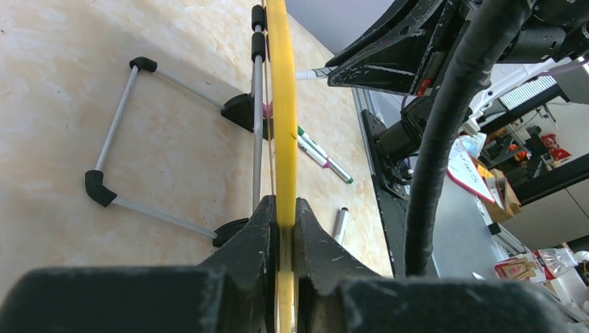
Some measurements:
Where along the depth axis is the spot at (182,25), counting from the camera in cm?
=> 40.3cm
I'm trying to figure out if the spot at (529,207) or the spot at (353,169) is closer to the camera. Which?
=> the spot at (353,169)
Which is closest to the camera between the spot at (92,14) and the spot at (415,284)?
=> the spot at (415,284)
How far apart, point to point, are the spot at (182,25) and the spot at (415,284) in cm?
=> 43.3cm
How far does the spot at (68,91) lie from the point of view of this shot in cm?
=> 25.1cm
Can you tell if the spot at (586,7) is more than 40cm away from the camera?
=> no
